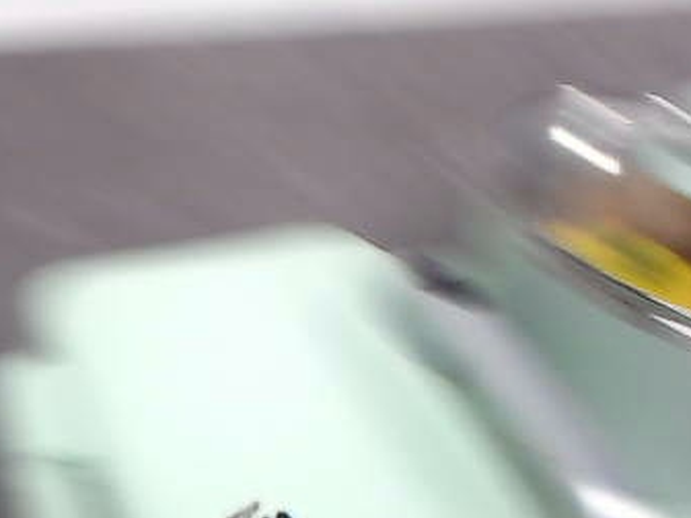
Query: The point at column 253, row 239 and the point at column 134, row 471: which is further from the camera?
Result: the point at column 253, row 239
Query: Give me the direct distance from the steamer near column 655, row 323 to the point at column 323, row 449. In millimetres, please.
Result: 122 millimeters
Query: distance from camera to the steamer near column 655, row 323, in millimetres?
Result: 334 millimeters
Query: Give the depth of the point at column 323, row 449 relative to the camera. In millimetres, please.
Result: 328 millimeters
